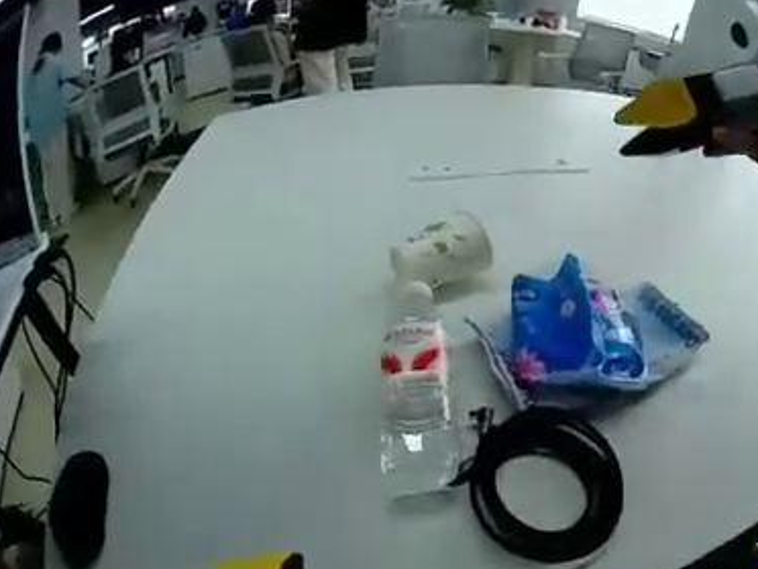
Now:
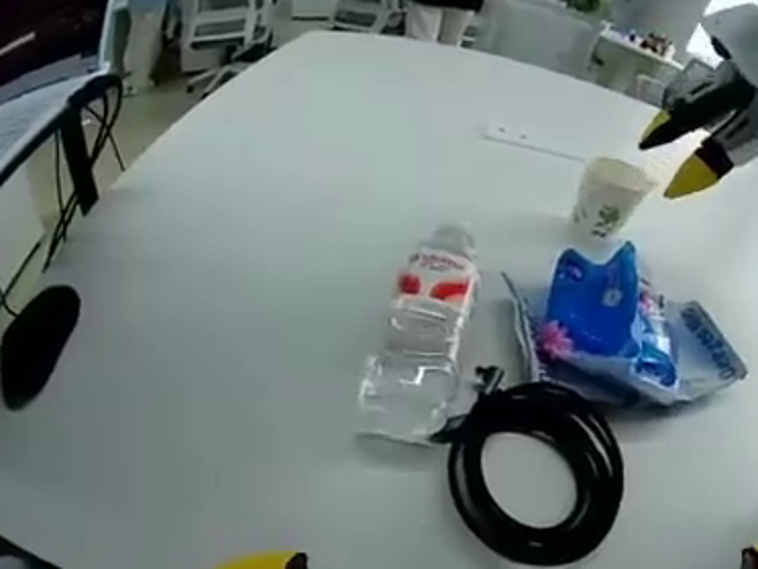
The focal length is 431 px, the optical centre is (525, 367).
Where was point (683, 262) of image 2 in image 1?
[627, 239]
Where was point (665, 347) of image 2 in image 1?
[628, 337]
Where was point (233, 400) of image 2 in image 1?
[276, 504]
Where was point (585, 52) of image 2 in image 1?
[482, 49]
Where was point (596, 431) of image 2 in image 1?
[585, 433]
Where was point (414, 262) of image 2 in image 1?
[389, 340]
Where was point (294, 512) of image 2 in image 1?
out of view
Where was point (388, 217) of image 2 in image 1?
[350, 294]
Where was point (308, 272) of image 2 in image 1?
[299, 370]
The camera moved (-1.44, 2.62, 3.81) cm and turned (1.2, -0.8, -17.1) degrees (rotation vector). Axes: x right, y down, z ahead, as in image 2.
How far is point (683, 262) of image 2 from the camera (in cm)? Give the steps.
Match in image 1: (627, 239)
Lens distortion: too large to triangulate
Depth ≈ 49.0 cm
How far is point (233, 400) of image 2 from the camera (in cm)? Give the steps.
Match in image 1: (276, 504)
Lens distortion: too large to triangulate
Depth ≈ 21.9 cm
